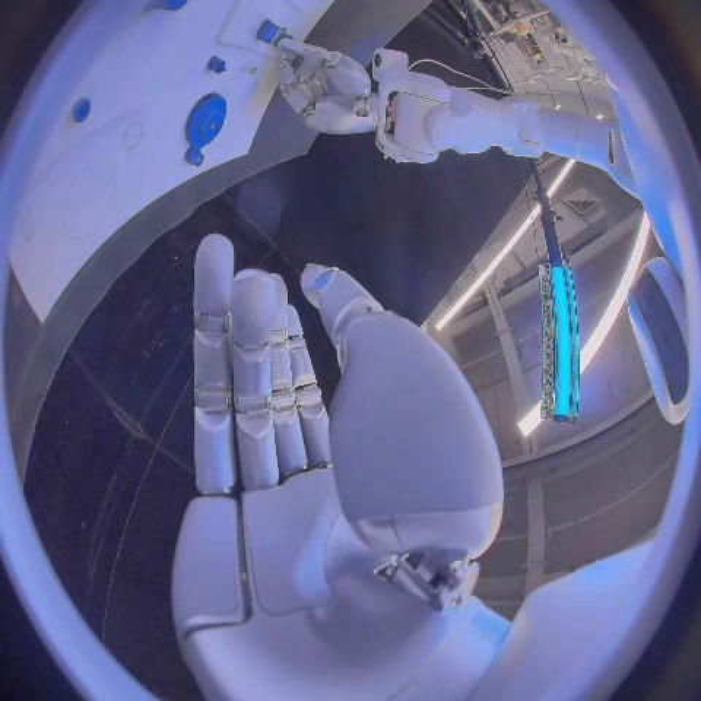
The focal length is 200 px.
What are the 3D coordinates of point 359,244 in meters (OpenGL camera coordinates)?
(0.080, 0.394, -0.877)

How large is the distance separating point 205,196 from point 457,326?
10.035ft

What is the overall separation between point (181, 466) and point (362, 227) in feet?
3.501

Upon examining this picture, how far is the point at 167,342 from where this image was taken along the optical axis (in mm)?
510

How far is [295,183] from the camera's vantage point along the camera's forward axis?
2.262 feet

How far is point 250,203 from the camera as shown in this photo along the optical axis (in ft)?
2.360

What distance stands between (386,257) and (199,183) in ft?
2.761

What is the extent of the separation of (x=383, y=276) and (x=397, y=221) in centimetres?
24.8

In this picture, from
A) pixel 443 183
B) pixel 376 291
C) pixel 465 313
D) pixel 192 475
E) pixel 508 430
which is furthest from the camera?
pixel 465 313

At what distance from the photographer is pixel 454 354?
2.581 meters

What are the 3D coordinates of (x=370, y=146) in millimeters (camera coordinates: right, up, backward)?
(110, 655, -631)

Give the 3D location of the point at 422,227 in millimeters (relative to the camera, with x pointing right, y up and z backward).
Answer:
(378, 463, -820)

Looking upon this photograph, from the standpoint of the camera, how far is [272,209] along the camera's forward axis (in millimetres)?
750

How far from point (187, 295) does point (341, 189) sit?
0.690 meters

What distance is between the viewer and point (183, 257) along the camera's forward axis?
0.572m

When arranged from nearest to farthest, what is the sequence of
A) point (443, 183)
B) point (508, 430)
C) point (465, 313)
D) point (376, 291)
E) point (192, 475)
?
1. point (192, 475)
2. point (443, 183)
3. point (376, 291)
4. point (508, 430)
5. point (465, 313)

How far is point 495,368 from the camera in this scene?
2.090 m

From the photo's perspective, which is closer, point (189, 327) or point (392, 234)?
point (189, 327)

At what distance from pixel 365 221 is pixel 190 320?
0.785m

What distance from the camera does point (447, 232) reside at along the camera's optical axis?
2.733 feet

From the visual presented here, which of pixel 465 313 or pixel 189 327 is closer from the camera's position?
pixel 189 327

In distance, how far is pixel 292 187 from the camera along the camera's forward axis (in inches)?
27.56

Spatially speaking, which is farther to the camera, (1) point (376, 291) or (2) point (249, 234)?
(1) point (376, 291)
